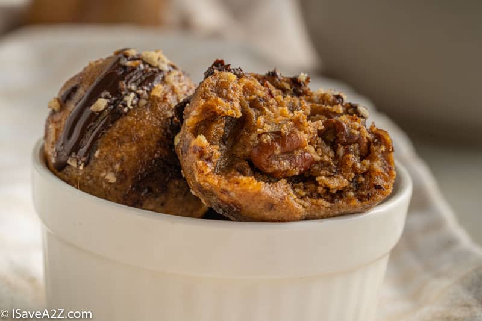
Query: What distance is the pecan pie truffle at x=280, y=148 from the camera at in millimeters? Number only.
Result: 171
Query: Is the ramekin rim at x=237, y=225 more than 400 mm from where the picture was taken?
Result: No.
Query: what is distance of pixel x=197, y=142 to the camera
(in millimeters) Number only.
Result: 164
